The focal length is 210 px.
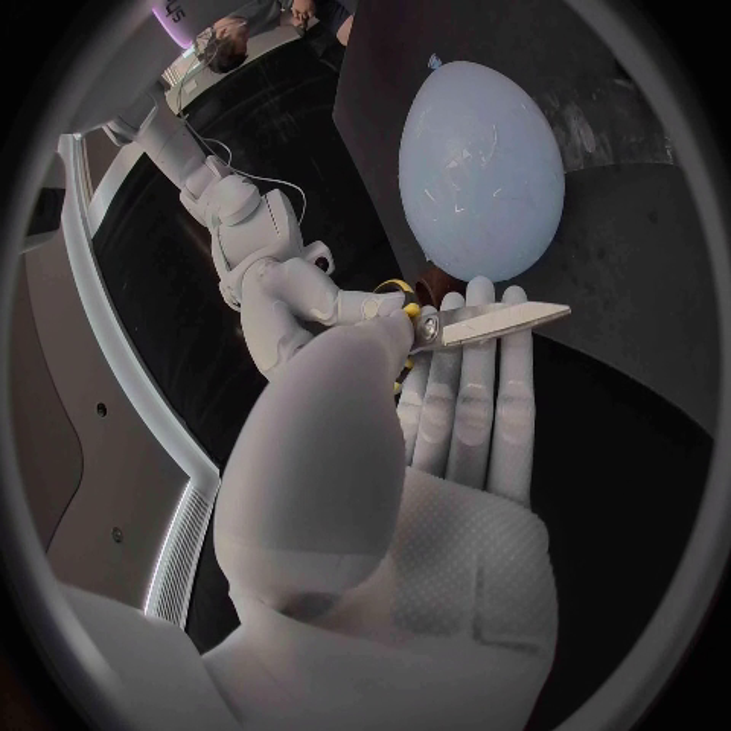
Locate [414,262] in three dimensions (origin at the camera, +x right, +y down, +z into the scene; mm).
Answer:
(132, -237, 548)

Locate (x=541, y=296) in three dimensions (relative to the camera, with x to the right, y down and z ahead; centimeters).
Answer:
(26.1, -8.5, 23.8)

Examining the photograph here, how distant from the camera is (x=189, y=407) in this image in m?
1.169

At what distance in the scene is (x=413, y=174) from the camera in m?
0.146

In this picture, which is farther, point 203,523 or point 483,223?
point 203,523

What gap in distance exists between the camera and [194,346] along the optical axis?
1035 millimetres

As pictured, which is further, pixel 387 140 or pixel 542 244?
pixel 387 140

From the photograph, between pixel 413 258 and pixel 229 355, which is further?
pixel 229 355

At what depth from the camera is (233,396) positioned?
1212 millimetres

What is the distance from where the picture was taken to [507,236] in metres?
0.131

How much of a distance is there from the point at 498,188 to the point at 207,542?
5.766 feet

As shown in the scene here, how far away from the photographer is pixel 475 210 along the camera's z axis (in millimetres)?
128

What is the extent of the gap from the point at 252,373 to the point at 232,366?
138 millimetres

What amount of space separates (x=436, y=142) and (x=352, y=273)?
0.997m

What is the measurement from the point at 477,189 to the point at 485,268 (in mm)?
60

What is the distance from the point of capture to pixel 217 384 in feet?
3.802

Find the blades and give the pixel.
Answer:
(489,320)

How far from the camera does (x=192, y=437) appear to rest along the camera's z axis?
48.29 inches
